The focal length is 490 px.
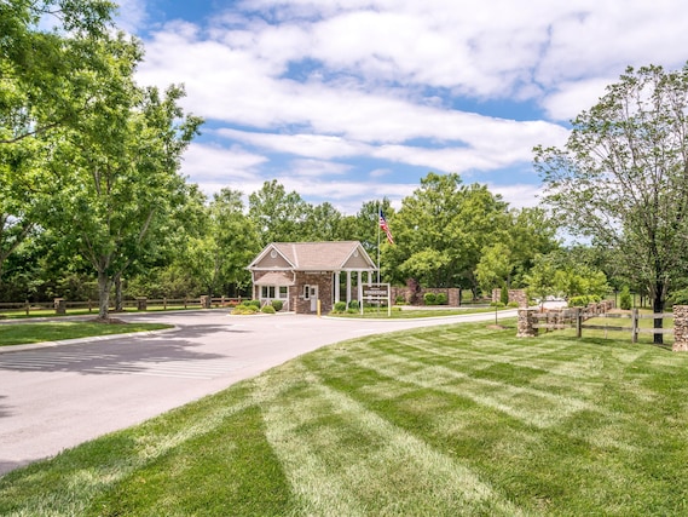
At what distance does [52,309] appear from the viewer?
39.0m

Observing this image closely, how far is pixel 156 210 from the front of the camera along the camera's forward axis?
2501 cm

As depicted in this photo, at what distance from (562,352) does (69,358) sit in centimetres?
1356

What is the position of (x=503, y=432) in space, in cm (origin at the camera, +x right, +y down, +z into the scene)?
(194, 211, 582)

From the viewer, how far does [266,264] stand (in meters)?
42.3

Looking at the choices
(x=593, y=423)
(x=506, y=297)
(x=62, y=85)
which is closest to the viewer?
(x=593, y=423)

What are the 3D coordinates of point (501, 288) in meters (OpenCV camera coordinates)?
(16.30, 3.14, 49.75)

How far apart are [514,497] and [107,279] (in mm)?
26360

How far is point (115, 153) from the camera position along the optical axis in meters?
18.6

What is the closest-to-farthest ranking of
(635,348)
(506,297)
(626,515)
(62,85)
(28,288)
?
(626,515) → (635,348) → (62,85) → (28,288) → (506,297)

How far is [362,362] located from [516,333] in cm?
813

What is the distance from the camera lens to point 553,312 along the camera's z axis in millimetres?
18007

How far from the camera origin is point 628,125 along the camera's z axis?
1598cm

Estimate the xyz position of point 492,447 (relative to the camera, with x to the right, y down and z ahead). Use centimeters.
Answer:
(167, 212, 539)

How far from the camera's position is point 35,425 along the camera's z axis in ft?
23.8

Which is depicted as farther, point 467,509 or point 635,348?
point 635,348

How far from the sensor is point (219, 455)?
17.8ft

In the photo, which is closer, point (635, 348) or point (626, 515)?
point (626, 515)

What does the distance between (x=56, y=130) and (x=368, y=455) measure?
21.4 m

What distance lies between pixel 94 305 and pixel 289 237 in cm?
3172

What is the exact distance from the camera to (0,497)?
4567 mm

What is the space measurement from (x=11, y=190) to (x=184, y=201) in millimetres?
7664

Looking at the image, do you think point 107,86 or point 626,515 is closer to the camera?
point 626,515
